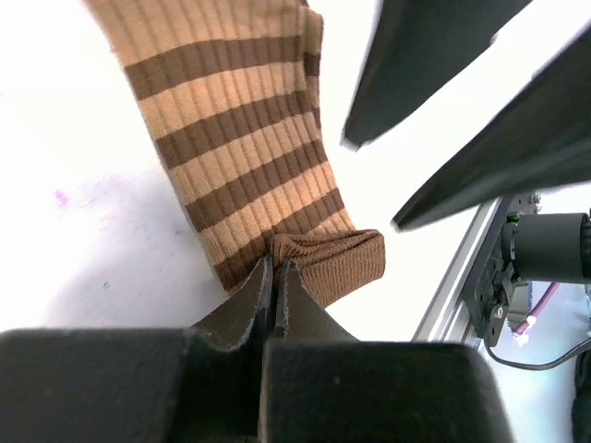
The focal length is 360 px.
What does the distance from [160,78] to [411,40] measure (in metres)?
0.083

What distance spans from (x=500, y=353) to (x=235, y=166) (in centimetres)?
32.9

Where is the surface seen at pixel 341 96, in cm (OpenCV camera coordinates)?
(2.6, -6.9, 19.7)

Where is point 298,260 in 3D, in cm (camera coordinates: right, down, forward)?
(0.2, 1.6, 15.2)

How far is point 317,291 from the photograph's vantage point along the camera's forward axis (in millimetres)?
160

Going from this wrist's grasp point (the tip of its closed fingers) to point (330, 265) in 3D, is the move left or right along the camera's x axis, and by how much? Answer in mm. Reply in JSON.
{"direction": "right", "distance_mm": 22}

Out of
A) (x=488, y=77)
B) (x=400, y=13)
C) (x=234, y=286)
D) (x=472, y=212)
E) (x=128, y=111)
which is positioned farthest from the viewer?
(x=488, y=77)

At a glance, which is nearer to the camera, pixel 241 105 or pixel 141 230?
pixel 141 230

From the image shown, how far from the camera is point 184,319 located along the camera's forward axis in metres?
0.131

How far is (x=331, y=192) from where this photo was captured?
0.177 metres

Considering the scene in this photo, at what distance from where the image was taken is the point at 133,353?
3.3 cm

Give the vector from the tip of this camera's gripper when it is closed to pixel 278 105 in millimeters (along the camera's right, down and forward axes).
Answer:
(-1, -70, 10)

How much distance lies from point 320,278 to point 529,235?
0.828 feet

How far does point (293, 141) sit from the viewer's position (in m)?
0.163

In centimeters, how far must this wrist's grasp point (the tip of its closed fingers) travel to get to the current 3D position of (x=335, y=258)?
2.7

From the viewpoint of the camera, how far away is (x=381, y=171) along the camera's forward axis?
0.220 metres

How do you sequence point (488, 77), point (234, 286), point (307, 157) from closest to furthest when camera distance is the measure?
point (234, 286), point (307, 157), point (488, 77)

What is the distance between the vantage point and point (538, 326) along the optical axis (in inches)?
17.19

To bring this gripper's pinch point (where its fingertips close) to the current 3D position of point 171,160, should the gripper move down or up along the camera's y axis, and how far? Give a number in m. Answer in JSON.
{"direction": "up", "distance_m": 0.040}

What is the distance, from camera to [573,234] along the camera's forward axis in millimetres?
294

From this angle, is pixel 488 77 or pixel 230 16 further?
pixel 488 77

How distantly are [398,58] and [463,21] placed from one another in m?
0.019

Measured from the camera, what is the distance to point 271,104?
6.13 inches

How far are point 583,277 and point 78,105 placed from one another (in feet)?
1.195

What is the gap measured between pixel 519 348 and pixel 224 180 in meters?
0.388

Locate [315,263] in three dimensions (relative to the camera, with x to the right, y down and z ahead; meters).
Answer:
(0.009, 0.017, 0.157)

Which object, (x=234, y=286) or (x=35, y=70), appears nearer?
(x=35, y=70)
